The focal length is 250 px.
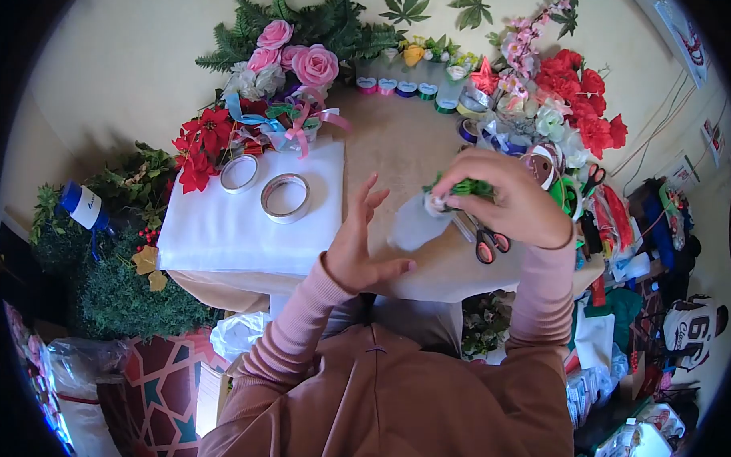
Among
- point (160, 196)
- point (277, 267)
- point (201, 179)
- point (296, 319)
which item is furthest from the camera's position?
point (160, 196)

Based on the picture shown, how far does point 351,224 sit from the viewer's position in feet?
0.894

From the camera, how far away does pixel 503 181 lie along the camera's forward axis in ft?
0.591

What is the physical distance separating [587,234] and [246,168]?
0.770m

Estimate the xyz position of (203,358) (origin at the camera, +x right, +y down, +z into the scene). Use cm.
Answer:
(-67.7, 53.4, 75.0)

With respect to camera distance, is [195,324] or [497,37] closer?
[497,37]

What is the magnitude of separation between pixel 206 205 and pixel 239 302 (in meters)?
0.345

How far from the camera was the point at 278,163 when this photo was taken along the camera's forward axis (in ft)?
1.438

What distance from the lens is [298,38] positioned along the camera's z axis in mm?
389

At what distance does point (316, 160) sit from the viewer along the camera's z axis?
44.8 cm

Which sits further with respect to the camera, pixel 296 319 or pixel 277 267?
pixel 277 267

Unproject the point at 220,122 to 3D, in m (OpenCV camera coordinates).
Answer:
(-0.279, -0.202, 0.381)

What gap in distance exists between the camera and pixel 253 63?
39.4cm

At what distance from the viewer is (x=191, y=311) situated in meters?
0.671

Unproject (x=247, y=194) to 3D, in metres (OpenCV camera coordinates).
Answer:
(-0.214, -0.061, 0.408)

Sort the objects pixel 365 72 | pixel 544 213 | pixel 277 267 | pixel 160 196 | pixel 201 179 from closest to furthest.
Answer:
pixel 544 213, pixel 277 267, pixel 201 179, pixel 365 72, pixel 160 196

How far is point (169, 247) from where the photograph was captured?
353 millimetres

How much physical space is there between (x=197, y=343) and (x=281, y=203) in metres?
0.852

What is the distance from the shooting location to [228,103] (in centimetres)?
36.4

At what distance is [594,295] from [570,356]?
494 mm

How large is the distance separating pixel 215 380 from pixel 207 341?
285mm

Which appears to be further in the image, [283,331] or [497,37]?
[497,37]

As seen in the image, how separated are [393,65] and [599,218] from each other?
2.989ft
